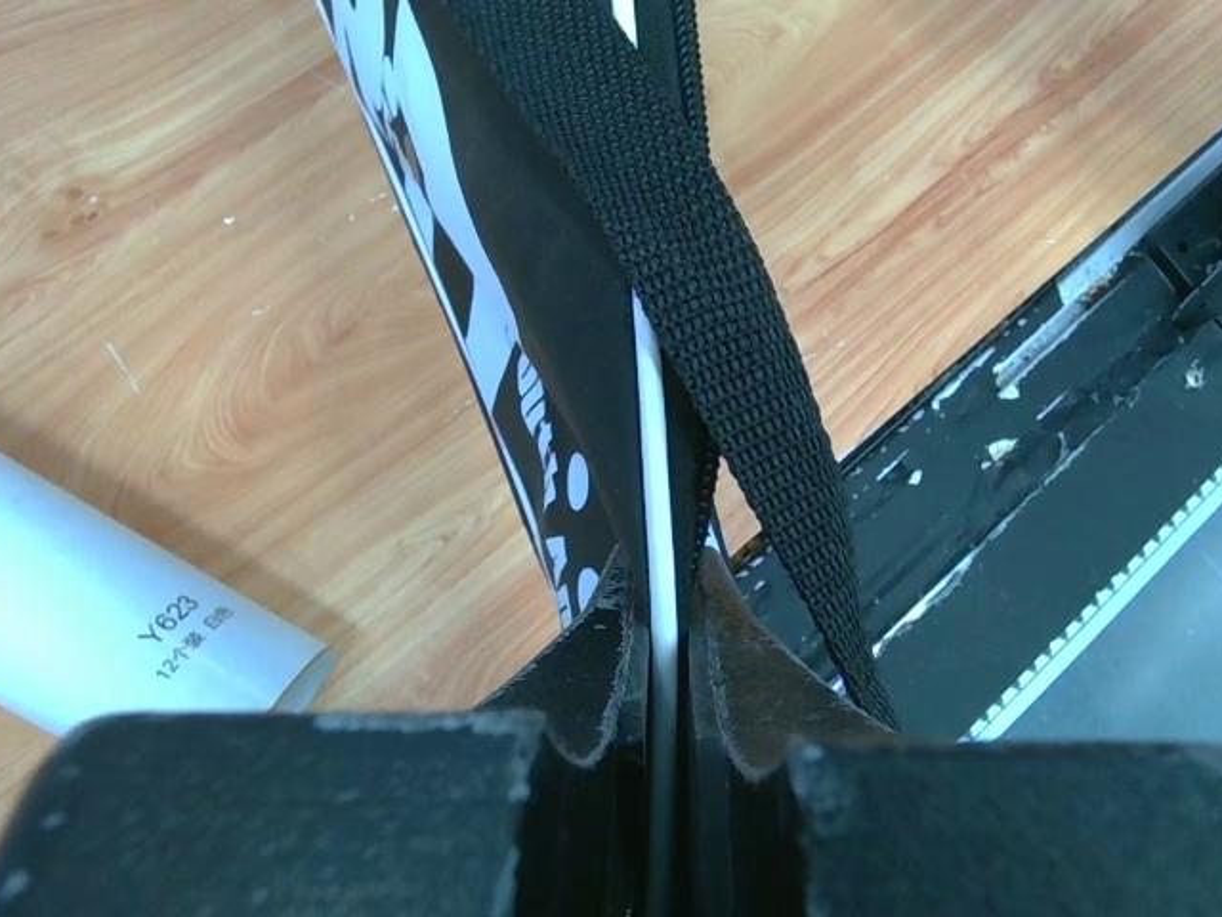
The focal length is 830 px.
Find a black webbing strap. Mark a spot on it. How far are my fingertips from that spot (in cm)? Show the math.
Where the fingertips would meet: at (671, 563), depth ≈ 14.9 cm
Black webbing strap: at (554, 48), depth ≈ 10.9 cm
Forward = object depth - fingertip depth = 10.9 - 14.9 = -4.0 cm
Right of the fingertips ≈ -1.5 cm
Down from the fingertips ≈ -7.3 cm
Total distance = sqrt(forward^2 + right^2 + down^2) = sqrt((-4.0)^2 + (-1.5)^2 + (-7.3)^2) = 8.5 cm
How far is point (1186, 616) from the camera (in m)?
0.379
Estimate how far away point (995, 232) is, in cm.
38.8
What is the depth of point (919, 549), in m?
0.363
